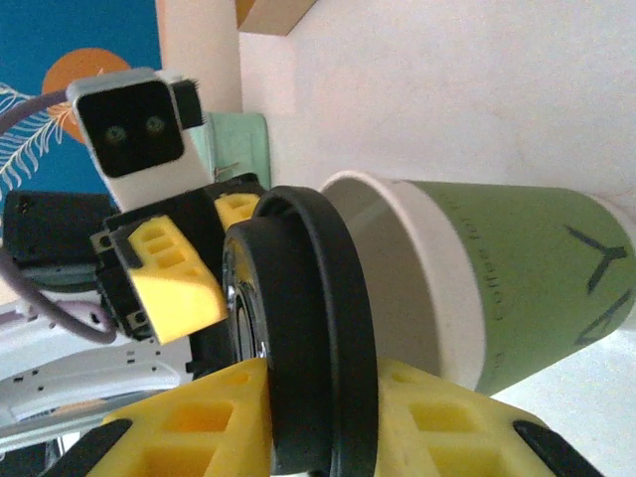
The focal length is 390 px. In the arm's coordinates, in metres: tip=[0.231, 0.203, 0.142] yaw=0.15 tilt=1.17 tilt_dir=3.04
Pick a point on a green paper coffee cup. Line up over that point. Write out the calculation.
Green paper coffee cup: pixel (493, 280)
Where the gripper would land: (567, 316)
Gap right in the picture: about 0.003 m
Gap up in the picture: about 0.019 m
Picture right, in the arm's axes = (cos(yaw), sin(yaw)) = (cos(0.15), sin(0.15)) = (0.989, 0.149)
Picture up, in the arm's axes = (-sin(yaw), cos(yaw)) = (-0.149, 0.989)
Move = gap right * picture right + gap up * picture up = 0.003 * (0.989, 0.149) + 0.019 * (-0.149, 0.989) = (0.000, 0.019) m
New position = tip + move = (0.231, 0.203) + (0.000, 0.019) = (0.231, 0.222) m
Distance to move = sqrt(0.000^2 + 0.019^2) = 0.019 m
Lined up already (within 0.02 m)? 0.019 < 0.02, so yes
